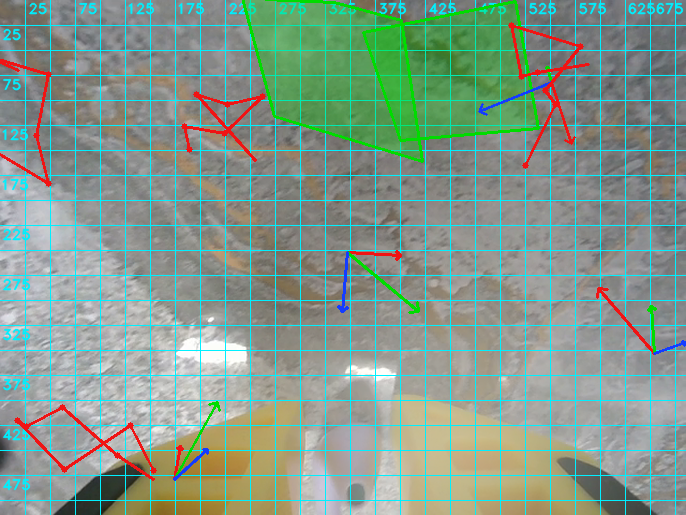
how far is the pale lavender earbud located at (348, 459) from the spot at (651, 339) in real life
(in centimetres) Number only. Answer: 6.5
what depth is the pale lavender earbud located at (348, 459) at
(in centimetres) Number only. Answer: 8.6
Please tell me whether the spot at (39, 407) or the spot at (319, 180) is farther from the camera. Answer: spot at (39, 407)
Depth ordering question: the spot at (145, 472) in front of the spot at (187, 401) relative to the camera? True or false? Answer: true
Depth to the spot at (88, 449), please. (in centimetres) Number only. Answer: 10.6
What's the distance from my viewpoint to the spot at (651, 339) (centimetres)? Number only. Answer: 8.1
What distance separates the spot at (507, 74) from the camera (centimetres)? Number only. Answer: 6.8
